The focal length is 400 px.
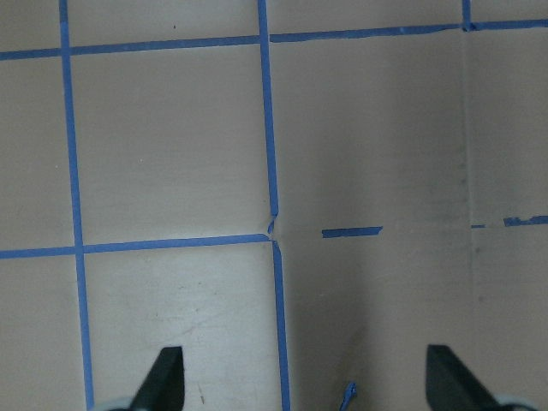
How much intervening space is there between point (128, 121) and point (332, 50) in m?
0.264

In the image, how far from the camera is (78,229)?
0.486 m

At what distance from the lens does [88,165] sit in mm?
485

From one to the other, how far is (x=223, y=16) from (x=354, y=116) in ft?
0.657

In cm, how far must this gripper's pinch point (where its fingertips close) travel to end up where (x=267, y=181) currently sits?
33.8

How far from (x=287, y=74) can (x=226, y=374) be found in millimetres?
377

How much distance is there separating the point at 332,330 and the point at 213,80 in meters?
0.339

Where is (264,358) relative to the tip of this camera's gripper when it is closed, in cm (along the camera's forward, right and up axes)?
(32.9, -2.9, -13.1)

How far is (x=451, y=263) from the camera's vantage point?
1.601 feet

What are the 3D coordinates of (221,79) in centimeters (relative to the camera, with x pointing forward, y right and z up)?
(48.3, -6.9, 15.4)

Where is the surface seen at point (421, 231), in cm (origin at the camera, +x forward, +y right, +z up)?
(48.7, 17.7, -3.3)

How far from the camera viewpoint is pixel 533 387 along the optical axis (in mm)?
491

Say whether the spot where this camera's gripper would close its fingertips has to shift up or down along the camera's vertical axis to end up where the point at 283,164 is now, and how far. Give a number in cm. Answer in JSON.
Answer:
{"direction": "up", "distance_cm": 10.8}

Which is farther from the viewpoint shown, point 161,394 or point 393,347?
point 393,347

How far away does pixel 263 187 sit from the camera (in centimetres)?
48.6

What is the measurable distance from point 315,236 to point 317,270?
4.1 centimetres

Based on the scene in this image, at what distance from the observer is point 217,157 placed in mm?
485

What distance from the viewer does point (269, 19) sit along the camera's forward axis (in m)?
0.482

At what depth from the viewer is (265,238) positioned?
48.7cm

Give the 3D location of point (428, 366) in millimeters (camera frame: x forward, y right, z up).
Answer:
(144, 55, -59)

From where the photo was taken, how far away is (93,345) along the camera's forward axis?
0.489 meters

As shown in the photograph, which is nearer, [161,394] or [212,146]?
[161,394]

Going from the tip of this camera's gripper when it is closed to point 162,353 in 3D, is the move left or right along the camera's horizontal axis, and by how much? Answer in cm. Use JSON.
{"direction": "left", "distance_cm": 5.2}

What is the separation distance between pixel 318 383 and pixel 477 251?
25.5 cm
